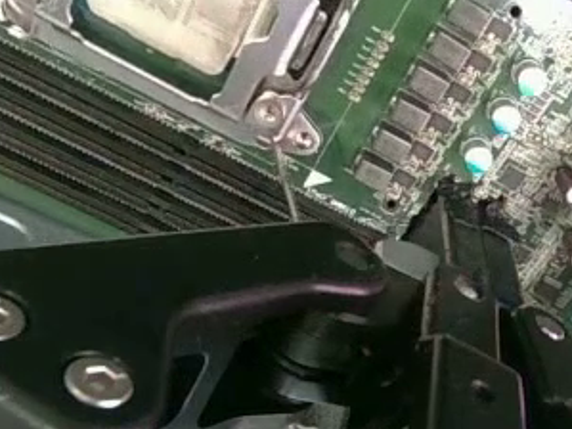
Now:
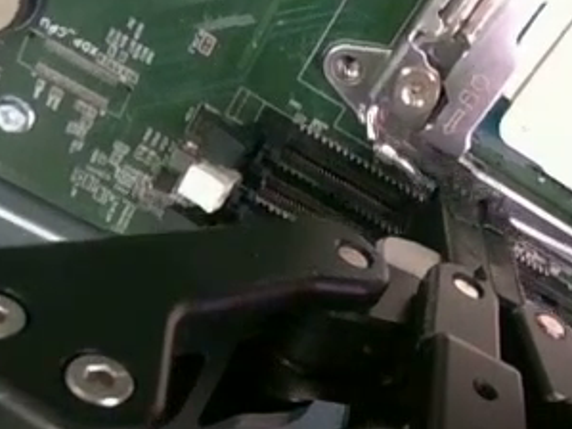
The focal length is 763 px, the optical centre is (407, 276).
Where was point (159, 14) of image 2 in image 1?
out of view
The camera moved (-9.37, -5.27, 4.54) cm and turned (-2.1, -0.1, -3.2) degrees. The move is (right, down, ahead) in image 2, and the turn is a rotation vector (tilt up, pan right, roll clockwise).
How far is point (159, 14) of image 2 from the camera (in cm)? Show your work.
Match in image 1: out of view, so can't triangulate
Estimated depth ≈ 14.1 cm
